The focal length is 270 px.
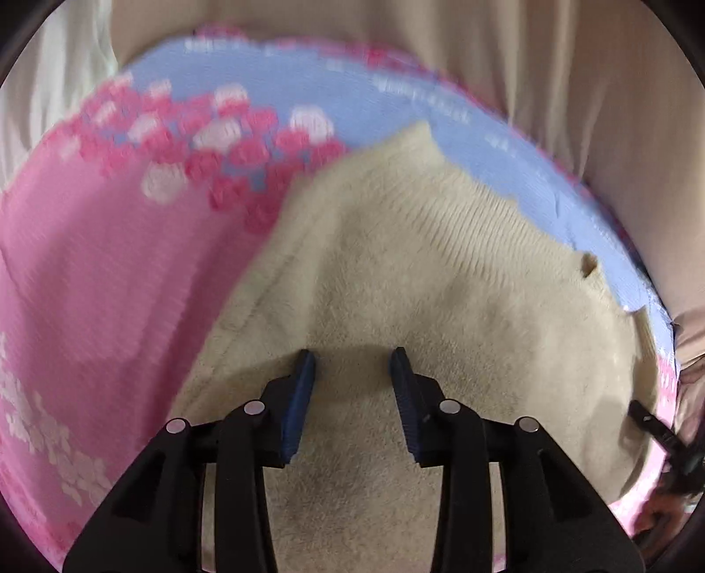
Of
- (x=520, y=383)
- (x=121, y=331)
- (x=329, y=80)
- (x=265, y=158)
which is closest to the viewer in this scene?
(x=121, y=331)

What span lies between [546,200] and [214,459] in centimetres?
35.5

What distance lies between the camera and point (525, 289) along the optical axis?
6.18 inches

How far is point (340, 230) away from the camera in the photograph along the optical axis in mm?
140

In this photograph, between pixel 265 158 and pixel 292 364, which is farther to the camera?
pixel 265 158

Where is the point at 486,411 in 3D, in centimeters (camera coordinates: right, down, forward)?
(7.0, 6.3, 12.0)

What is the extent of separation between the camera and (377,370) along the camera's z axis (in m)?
0.120

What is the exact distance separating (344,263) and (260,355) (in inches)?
2.34

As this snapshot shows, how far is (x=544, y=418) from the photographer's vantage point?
129 mm

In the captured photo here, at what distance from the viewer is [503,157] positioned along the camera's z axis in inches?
9.61

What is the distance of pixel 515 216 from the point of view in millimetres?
184

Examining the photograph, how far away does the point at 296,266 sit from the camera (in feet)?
0.423

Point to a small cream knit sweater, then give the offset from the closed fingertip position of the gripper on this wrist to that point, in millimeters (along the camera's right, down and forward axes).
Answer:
[419,273], offset (35, -44, 9)

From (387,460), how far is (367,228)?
11.7cm

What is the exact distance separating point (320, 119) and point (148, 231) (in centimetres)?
15.5

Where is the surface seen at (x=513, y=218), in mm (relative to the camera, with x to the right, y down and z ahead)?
(128, -57, 182)

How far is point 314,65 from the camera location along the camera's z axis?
0.730 feet

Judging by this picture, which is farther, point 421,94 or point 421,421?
point 421,94
